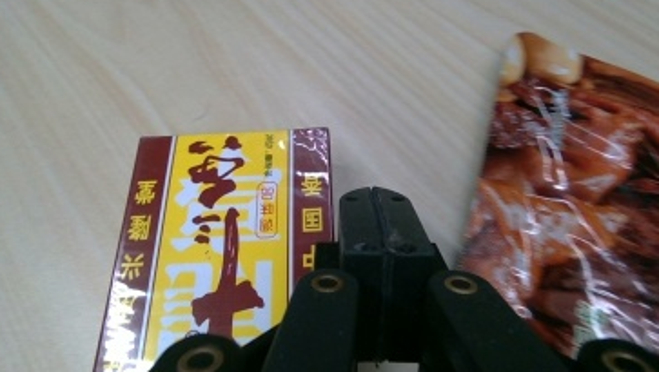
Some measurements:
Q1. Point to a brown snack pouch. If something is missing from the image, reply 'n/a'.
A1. (601, 209)

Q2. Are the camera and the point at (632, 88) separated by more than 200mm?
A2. No.

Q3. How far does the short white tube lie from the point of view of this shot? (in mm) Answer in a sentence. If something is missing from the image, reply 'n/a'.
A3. n/a

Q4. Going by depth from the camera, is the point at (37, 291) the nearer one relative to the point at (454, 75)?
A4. Yes.

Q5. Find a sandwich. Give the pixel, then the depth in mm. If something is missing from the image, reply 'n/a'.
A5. n/a

